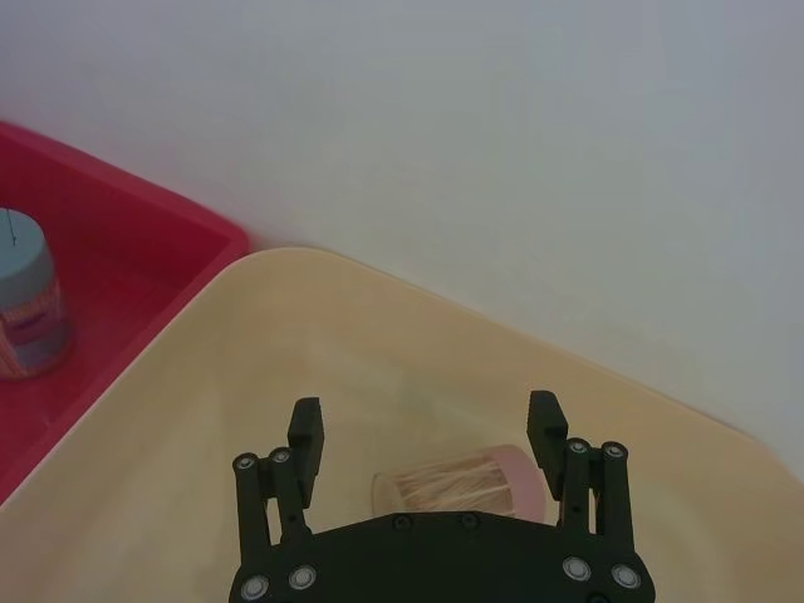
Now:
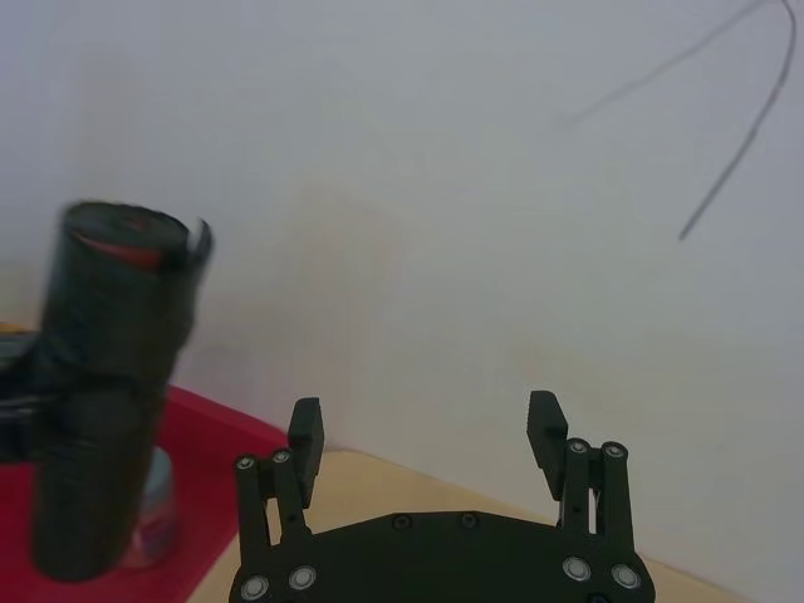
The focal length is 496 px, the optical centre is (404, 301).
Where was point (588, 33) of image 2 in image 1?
out of view
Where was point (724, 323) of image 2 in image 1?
out of view
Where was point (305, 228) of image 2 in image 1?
out of view
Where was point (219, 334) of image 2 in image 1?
[122, 54]
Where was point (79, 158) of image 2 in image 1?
out of view
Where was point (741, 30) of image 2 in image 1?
out of view
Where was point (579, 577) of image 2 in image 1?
on the gripper
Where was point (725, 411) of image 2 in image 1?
out of view
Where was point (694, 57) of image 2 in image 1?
out of view
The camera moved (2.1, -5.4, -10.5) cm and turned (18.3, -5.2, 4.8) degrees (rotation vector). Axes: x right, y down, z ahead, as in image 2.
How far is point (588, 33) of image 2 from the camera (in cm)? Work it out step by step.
Match in image 1: out of view, so can't triangulate
Estimated depth ≈ 24.2 cm
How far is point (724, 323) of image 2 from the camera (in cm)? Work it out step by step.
Match in image 1: out of view, so can't triangulate
Estimated depth ≈ 26.7 cm
